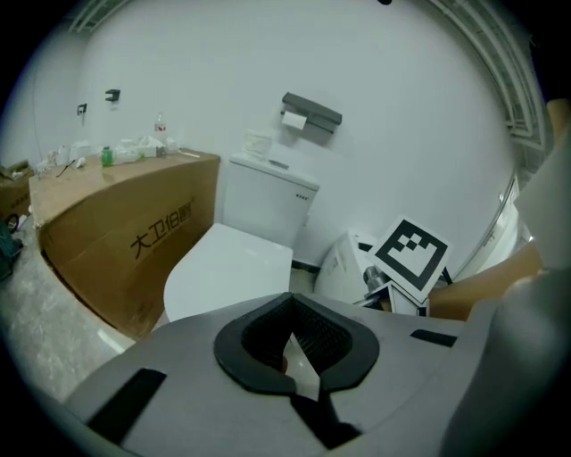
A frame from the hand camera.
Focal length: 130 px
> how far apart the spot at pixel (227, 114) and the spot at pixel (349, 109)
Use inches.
25.2
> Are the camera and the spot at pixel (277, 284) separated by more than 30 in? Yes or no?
No.
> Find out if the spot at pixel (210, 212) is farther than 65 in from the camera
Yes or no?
No.
